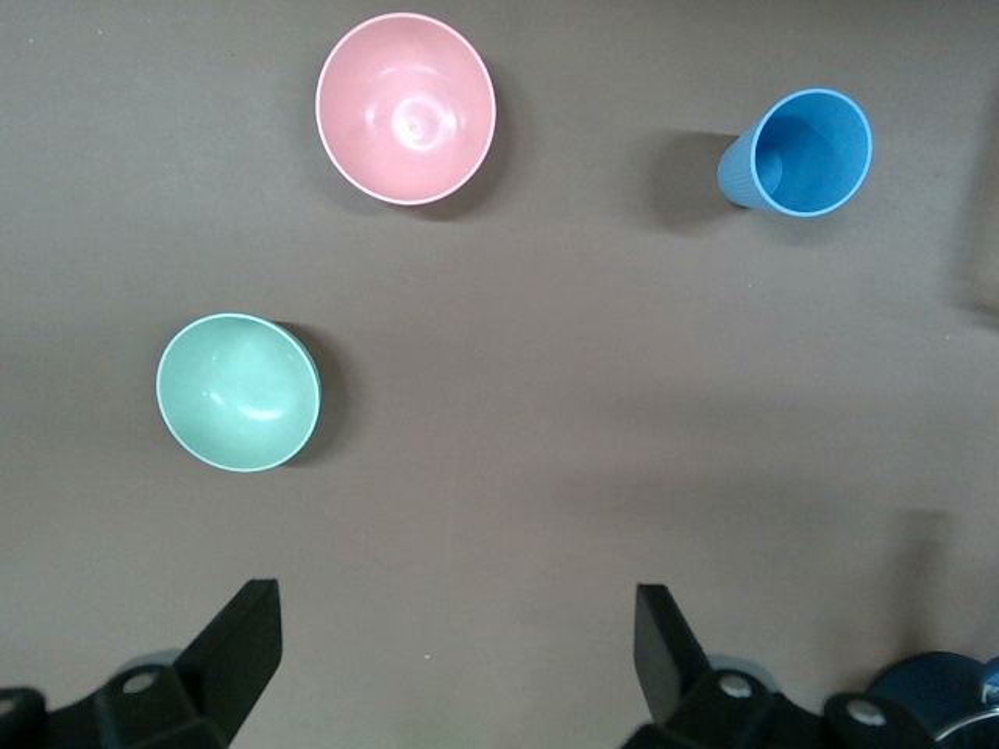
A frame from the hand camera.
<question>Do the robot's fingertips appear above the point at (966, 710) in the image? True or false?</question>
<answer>True.</answer>
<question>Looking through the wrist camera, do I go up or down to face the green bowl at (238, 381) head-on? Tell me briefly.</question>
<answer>Up in the wrist-cam view.</answer>
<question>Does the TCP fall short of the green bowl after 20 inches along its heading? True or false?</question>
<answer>false</answer>
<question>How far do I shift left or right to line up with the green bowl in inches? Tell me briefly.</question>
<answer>Close to 8.9 inches to the left.</answer>
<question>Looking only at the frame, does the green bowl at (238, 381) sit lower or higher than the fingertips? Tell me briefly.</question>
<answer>The green bowl at (238, 381) is higher in the frame.</answer>
